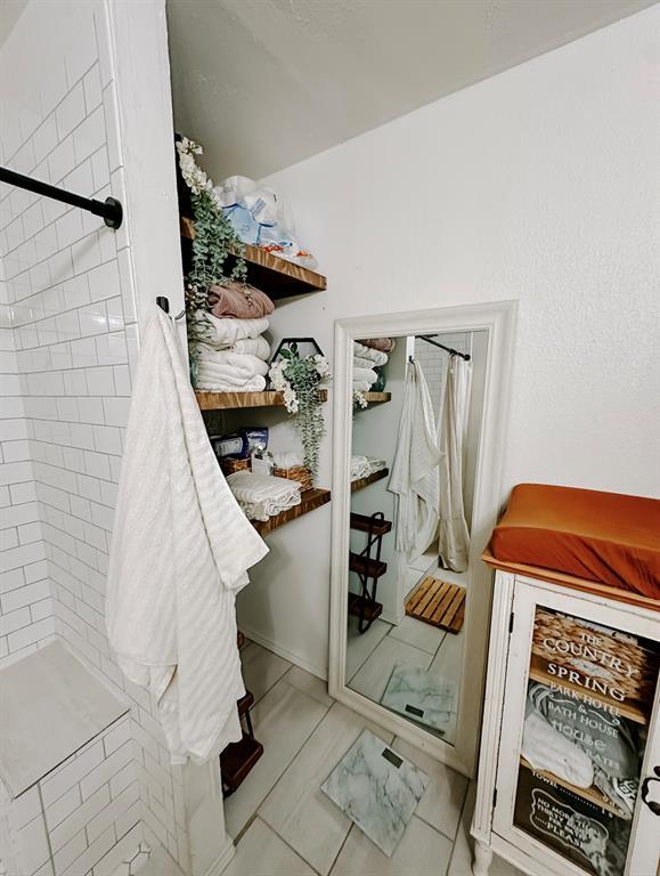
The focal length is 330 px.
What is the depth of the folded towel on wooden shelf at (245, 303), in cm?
101.2
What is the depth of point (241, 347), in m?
1.082
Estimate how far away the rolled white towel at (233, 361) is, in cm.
103.3
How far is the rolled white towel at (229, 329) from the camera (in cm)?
100.7
